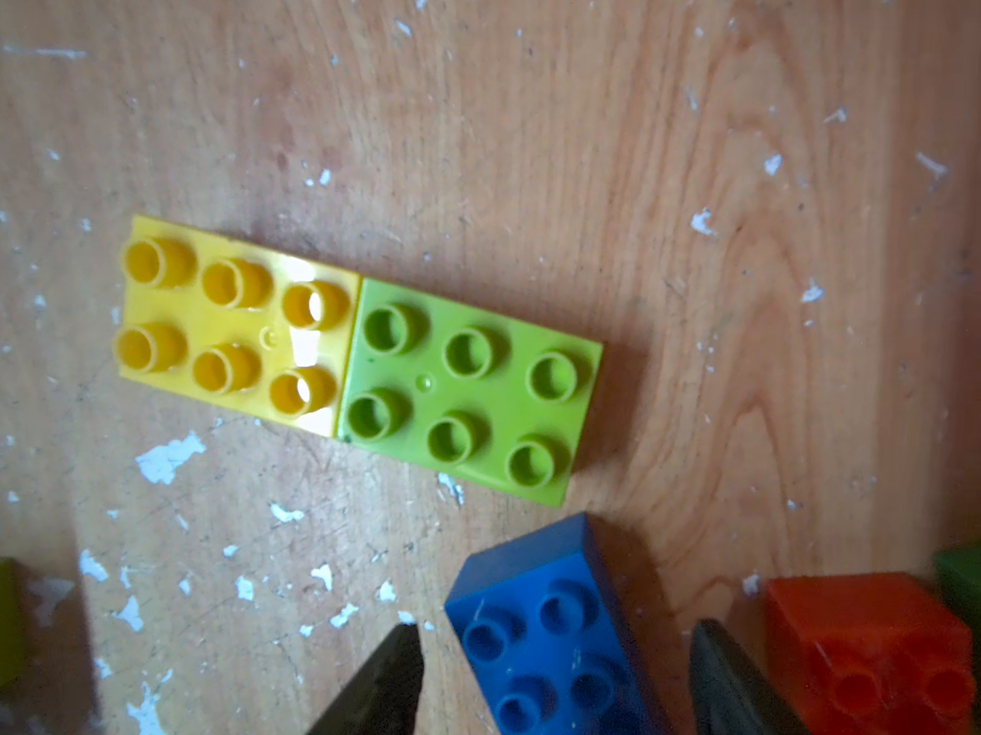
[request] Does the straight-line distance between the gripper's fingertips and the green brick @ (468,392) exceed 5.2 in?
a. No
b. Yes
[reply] a
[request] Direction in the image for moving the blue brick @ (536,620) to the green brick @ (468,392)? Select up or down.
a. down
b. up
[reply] b
